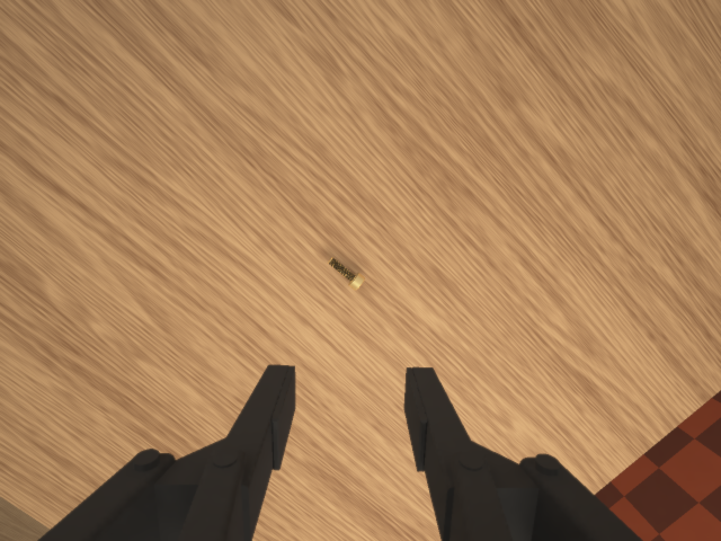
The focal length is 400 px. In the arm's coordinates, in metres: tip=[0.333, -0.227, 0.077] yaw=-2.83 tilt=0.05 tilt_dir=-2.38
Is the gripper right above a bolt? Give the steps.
Bolt: pixel (347, 274)
Spot straight below the gripper: (343, 292)
Offset right in the image ~ 0.002 m
Offset up in the image ~ 0.013 m
Image right, in the arm's axes = (cos(yaw), sin(yaw)) = (cos(-2.83), sin(-2.83)) = (-0.952, -0.307)
Image up, in the arm's axes = (-sin(yaw), cos(yaw)) = (0.307, -0.952)
Move = offset right * image right + offset up * image up = 0.002 * (-0.952, -0.307) + 0.013 * (0.307, -0.952) = (0.002, -0.013) m
Target = tip + move = (0.333, -0.227) + (0.002, -0.013) = (0.335, -0.240) m
Length of the move = sqrt(0.002**2 + (-0.013)**2) = 0.013 m
Lined up (within 0.02 m)? 0.013 < 0.02, so yes
